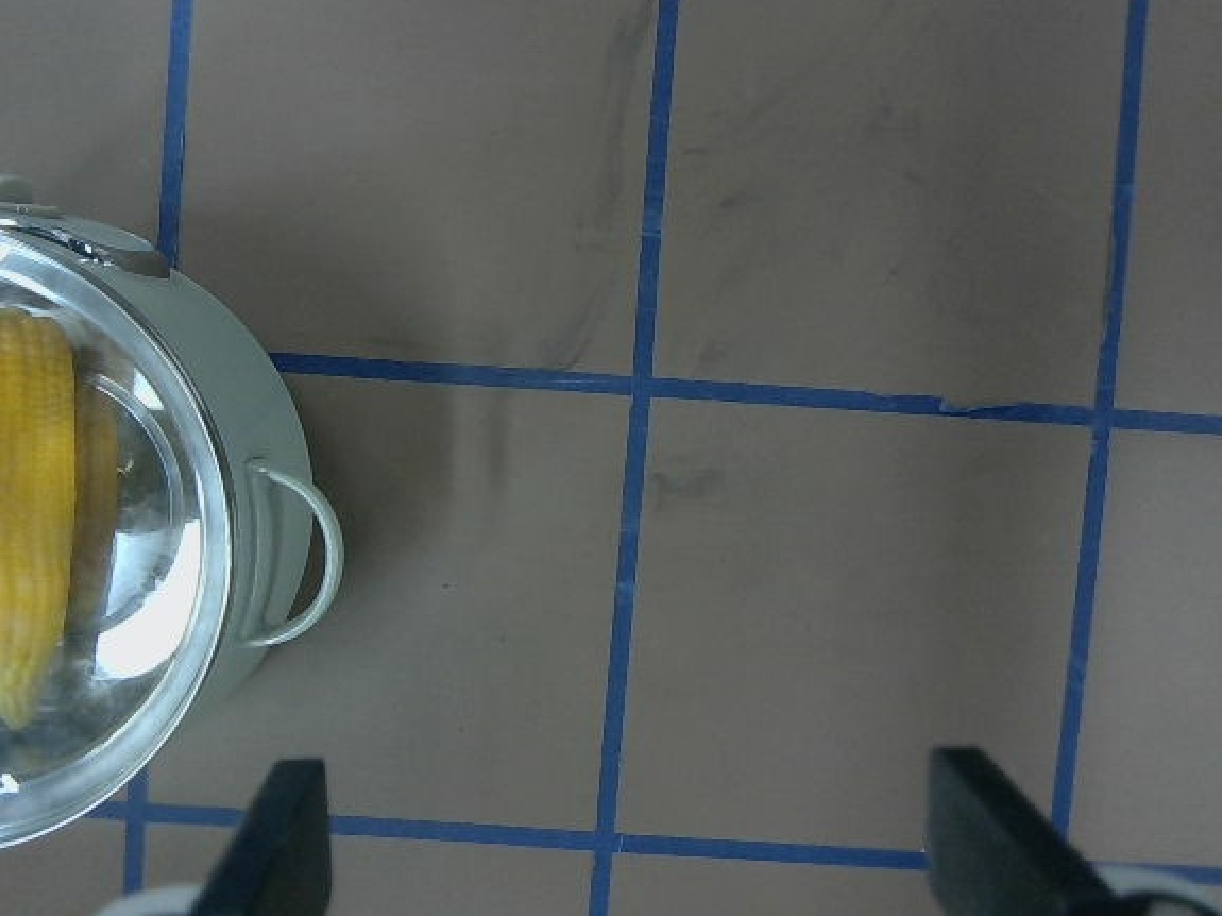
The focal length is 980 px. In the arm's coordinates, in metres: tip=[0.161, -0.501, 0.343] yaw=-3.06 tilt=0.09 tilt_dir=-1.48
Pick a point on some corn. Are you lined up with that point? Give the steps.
Corn: pixel (11, 362)
Going straight down, the gripper lands at: (574, 523)
Offset right in the picture ≈ -0.228 m
Offset up in the picture ≈ 0.081 m
Picture right, in the arm's axes = (cos(yaw), sin(yaw)) = (cos(-3.06), sin(-3.06)) = (-0.997, -0.082)
Picture up, in the arm's axes = (-sin(yaw), cos(yaw)) = (0.082, -0.997)
Move = offset right × picture right + offset up × picture up = -0.228 × (-0.997, -0.082) + 0.081 × (0.082, -0.997) = (0.234, -0.062) m
New position = tip + move = (0.161, -0.501) + (0.234, -0.062) = (0.395, -0.563) m
Length of the move = √(0.234² + (-0.062)²) = 0.242 m
Lined up (within 0.02 m)? 0.242 ≥ 0.02, so no
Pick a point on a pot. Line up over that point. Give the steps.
Pot: pixel (175, 574)
Going straight down, the gripper lands at: (574, 523)
Offset right in the picture ≈ -0.163 m
Offset up in the picture ≈ -0.007 m
Picture right, in the arm's axes = (cos(yaw), sin(yaw)) = (cos(-3.06), sin(-3.06)) = (-0.997, -0.082)
Picture up, in the arm's axes = (-sin(yaw), cos(yaw)) = (0.082, -0.997)
Move = offset right × picture right + offset up × picture up = -0.163 × (-0.997, -0.082) + (-0.007) × (0.082, -0.997) = (0.162, 0.020) m
New position = tip + move = (0.161, -0.501) + (0.162, 0.020) = (0.323, -0.481) m
Length of the move = √(0.162² + 0.020²) = 0.163 m
Lined up before the move (within 0.02 m)? 0.163 ≥ 0.02, so no
